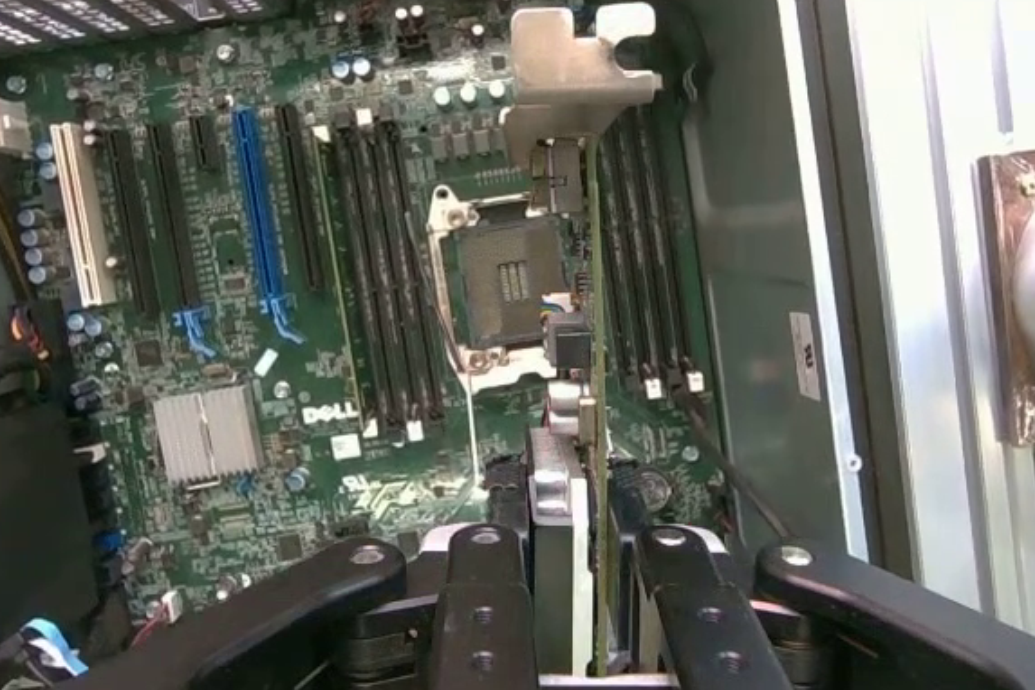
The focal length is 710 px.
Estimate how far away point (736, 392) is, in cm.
32.8
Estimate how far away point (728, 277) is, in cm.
31.6
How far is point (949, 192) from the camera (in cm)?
37.8
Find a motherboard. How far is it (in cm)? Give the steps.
Location: (327, 235)
Edges: (67, 318), (689, 215)
Size in the image = √((689 − 67)² + (318 − 215)²) = 630 px
True size ≈ 30.4 cm
Distance from the camera = focal length × true size / size in the image = 710 × 30.4 / 630 = 34.3 cm
